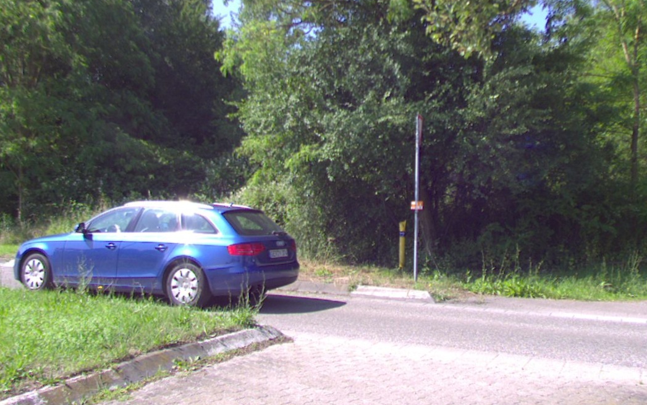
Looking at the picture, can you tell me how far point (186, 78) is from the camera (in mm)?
31232

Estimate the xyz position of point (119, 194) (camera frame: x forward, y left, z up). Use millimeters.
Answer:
(21132, 6940, 280)

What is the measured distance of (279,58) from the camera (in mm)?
16049

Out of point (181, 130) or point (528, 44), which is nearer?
point (528, 44)

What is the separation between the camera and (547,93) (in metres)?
11.6

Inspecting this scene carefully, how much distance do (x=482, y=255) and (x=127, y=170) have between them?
12.8 meters

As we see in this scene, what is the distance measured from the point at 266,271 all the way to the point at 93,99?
19718mm

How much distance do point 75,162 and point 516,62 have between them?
56.7ft

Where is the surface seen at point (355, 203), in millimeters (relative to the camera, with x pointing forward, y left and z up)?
(15148, -789, -16)

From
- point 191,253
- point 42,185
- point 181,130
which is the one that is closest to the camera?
point 191,253

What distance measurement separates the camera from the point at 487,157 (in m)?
11.5

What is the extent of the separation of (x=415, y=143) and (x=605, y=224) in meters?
5.13

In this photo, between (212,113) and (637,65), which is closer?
(637,65)

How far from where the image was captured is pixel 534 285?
10198mm

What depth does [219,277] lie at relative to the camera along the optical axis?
25.8 feet

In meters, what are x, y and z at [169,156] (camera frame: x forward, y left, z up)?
(22.85, 5.70, 1.68)

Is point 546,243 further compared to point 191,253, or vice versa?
point 546,243

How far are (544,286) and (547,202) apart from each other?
3.80 metres

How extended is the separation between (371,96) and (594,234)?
226 inches

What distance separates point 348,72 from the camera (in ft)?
39.6

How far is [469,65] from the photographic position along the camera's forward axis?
11.9m

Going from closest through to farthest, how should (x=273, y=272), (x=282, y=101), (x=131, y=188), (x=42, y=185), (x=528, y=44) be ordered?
1. (x=273, y=272)
2. (x=528, y=44)
3. (x=282, y=101)
4. (x=131, y=188)
5. (x=42, y=185)

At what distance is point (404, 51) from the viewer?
11.3 meters
